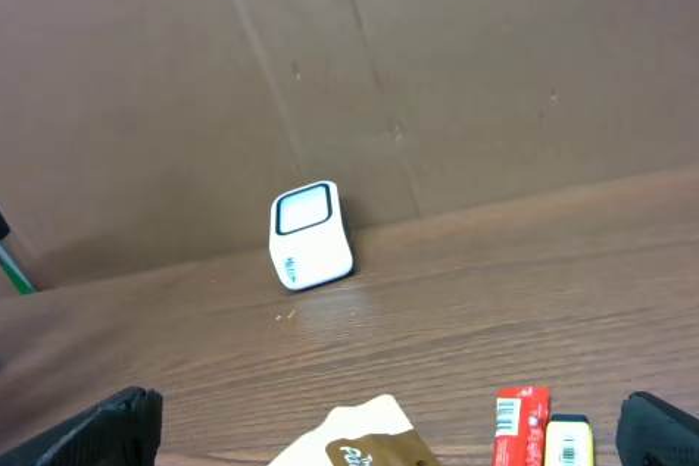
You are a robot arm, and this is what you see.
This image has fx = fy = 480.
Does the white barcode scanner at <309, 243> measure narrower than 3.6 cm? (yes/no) no
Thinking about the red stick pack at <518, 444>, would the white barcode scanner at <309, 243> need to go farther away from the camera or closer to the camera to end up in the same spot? closer
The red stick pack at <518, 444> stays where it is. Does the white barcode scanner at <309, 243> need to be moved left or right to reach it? right
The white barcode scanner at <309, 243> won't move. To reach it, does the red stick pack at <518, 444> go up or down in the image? up
